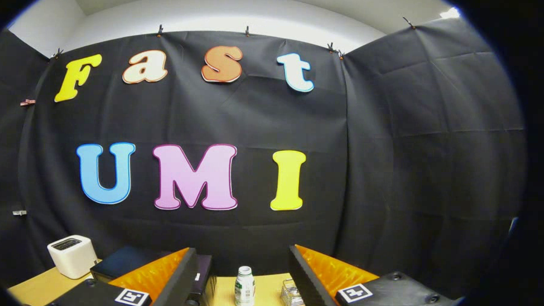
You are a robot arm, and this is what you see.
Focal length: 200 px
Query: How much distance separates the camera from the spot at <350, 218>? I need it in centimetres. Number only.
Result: 96.3
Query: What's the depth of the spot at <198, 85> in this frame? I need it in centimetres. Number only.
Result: 87.0
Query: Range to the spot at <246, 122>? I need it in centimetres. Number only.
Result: 91.3
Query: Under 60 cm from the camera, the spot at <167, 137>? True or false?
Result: False.
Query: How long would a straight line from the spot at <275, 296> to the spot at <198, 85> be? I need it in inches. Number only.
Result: 42.4
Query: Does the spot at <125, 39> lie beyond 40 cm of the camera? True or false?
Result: True.
